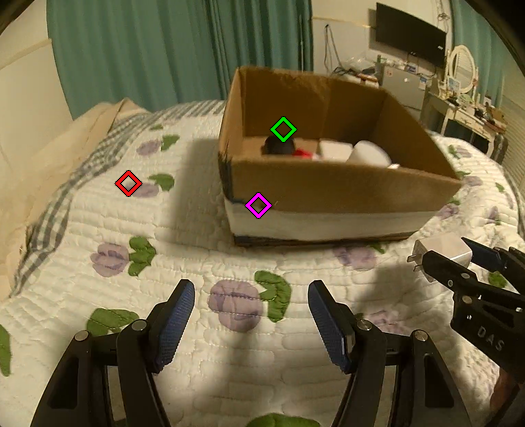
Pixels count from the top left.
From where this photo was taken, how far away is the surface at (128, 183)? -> about 0.227 meters
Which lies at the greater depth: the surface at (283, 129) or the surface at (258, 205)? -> the surface at (283, 129)
